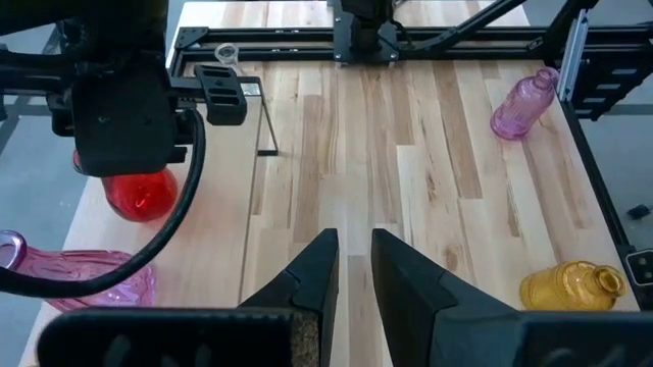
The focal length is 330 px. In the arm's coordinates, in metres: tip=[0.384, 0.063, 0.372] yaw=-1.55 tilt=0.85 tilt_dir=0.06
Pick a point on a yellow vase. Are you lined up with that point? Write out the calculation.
Yellow vase: at (579, 285)
Spot straight below the gripper: (350, 336)
Gap right in the image: about 0.260 m
Gap up in the image: about 0.044 m
Image right, in the arm's axes = (cos(yaw), sin(yaw)) = (cos(-1.55), sin(-1.55)) = (0.021, -1.000)
Image up, in the arm's axes = (-sin(yaw), cos(yaw)) = (1.000, 0.021)
Move = gap right * image right + gap up * image up = 0.260 * (0.021, -1.000) + 0.044 * (1.000, 0.021) = (0.049, -0.259) m
Goal = tip + move = (0.384, 0.063) + (0.049, -0.259) = (0.433, -0.196) m
Length of the move = sqrt(0.049^2 + (-0.259)^2) = 0.264 m
Lined up (within 0.02 m)? 0.264 >= 0.02, so no
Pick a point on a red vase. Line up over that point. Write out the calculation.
Red vase: at (141, 194)
Spot straight below the gripper: (350, 336)
Gap right in the image: about -0.210 m
Gap up in the image: about 0.116 m
Image right, in the arm's axes = (cos(yaw), sin(yaw)) = (cos(-1.55), sin(-1.55)) = (0.021, -1.000)
Image up, in the arm's axes = (-sin(yaw), cos(yaw)) = (1.000, 0.021)
Move = gap right * image right + gap up * image up = -0.210 * (0.021, -1.000) + 0.116 * (1.000, 0.021) = (0.112, 0.212) m
Goal = tip + move = (0.384, 0.063) + (0.112, 0.212) = (0.496, 0.275) m
Length of the move = sqrt(0.112^2 + 0.212^2) = 0.240 m
Lined up before the move (within 0.02 m)? 0.240 >= 0.02, so no
